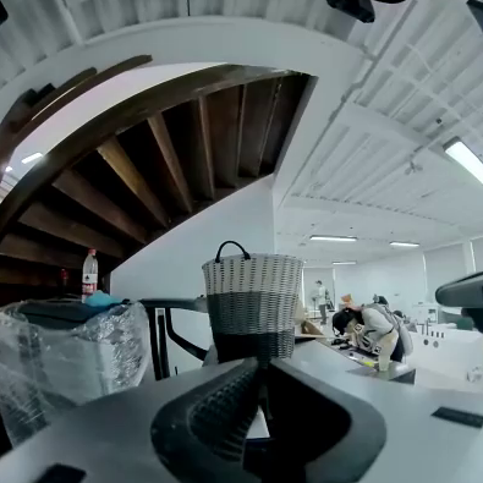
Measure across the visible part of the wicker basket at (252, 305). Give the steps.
True size ≈ 35.5 cm
Opposite edges: (207, 307), (296, 307)
Apparent size = 296 − 207 = 89 px
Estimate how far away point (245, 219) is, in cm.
201.2
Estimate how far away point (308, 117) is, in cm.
115.1
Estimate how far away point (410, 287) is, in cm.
489.4
